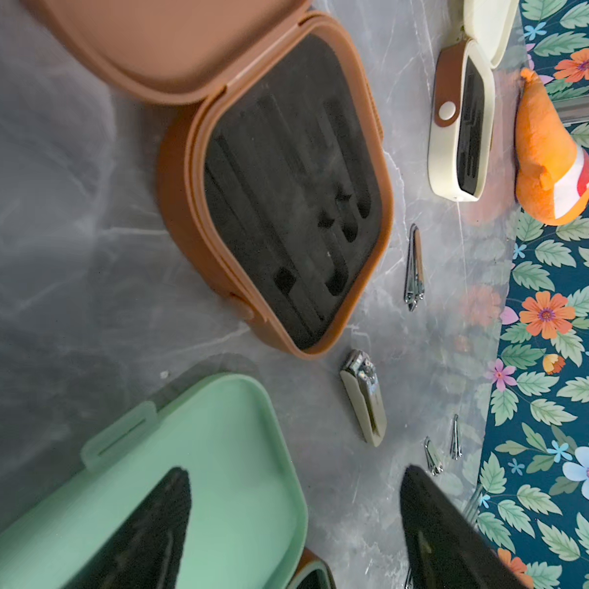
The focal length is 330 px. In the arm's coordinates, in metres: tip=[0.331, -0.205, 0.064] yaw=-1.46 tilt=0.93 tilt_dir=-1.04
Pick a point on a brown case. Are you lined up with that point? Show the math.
Brown case: pixel (191, 54)
Spot straight below the gripper: (203, 425)
Offset right in the image ≈ -0.012 m
Offset up in the image ≈ 0.113 m
Image right, in the arm's axes = (cos(yaw), sin(yaw)) = (cos(-1.46), sin(-1.46)) = (0.111, -0.994)
Image up, in the arm's axes = (-sin(yaw), cos(yaw)) = (0.994, 0.111)
Move = offset right · image right + offset up · image up = -0.012 · (0.111, -0.994) + 0.113 · (0.994, 0.111) = (0.111, 0.024) m
Target = tip + move = (0.331, -0.205) + (0.111, 0.024) = (0.442, -0.181) m
Distance to move = √(0.111² + 0.024²) = 0.114 m
Lined up (within 0.02 m)? 0.114 ≥ 0.02, so no
